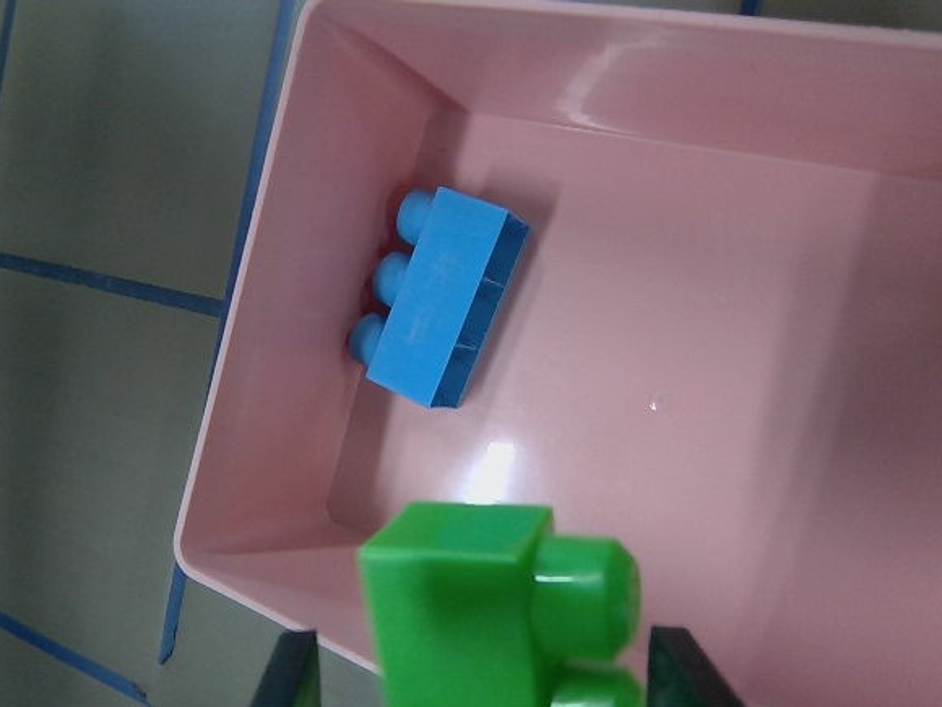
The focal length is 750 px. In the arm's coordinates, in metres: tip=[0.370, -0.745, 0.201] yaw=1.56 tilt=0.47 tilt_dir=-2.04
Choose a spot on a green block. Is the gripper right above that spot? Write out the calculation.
Green block: pixel (504, 616)
Spot straight below the gripper: (483, 667)
Error right in the image ≈ 0.009 m
Error up in the image ≈ 0.012 m
Image right, in the arm's axes = (cos(yaw), sin(yaw)) = (cos(1.56), sin(1.56)) = (0.011, 1.000)
Image up, in the arm's axes = (-sin(yaw), cos(yaw)) = (-1.000, 0.011)
Move = error right × image right + error up × image up = 0.009 × (0.011, 1.000) + 0.012 × (-1.000, 0.011) = (-0.012, 0.009) m
Target = tip + move = (0.370, -0.745) + (-0.012, 0.009) = (0.358, -0.736) m
Distance to move = √((-0.012)² + 0.009²) = 0.015 m
Lined up (within 0.02 m)? 0.015 < 0.02, so yes
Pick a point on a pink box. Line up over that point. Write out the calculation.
Pink box: pixel (708, 381)
Spot straight below the gripper: (483, 667)
Error right in the image ≈ 0.035 m
Error up in the image ≈ 0.078 m
Image right, in the arm's axes = (cos(yaw), sin(yaw)) = (cos(1.56), sin(1.56)) = (0.011, 1.000)
Image up, in the arm's axes = (-sin(yaw), cos(yaw)) = (-1.000, 0.011)
Move = error right × image right + error up × image up = 0.035 × (0.011, 1.000) + 0.078 × (-1.000, 0.011) = (-0.078, 0.036) m
Target = tip + move = (0.370, -0.745) + (-0.078, 0.036) = (0.292, -0.709) m
Distance to move = √((-0.078)² + 0.036²) = 0.086 m
Lined up to begin with (within 0.02 m)? 0.086 ≥ 0.02, so no
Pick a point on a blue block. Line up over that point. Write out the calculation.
Blue block: pixel (442, 293)
Spot straight below the gripper: (483, 667)
Error right in the image ≈ -0.073 m
Error up in the image ≈ 0.122 m
Image right, in the arm's axes = (cos(yaw), sin(yaw)) = (cos(1.56), sin(1.56)) = (0.011, 1.000)
Image up, in the arm's axes = (-sin(yaw), cos(yaw)) = (-1.000, 0.011)
Move = error right × image right + error up × image up = -0.073 × (0.011, 1.000) + 0.122 × (-1.000, 0.011) = (-0.123, -0.072) m
Target = tip + move = (0.370, -0.745) + (-0.123, -0.072) = (0.247, -0.817) m
Distance to move = √((-0.123)² + (-0.072)²) = 0.143 m
Lined up to begin with (within 0.02 m)? 0.143 ≥ 0.02, so no
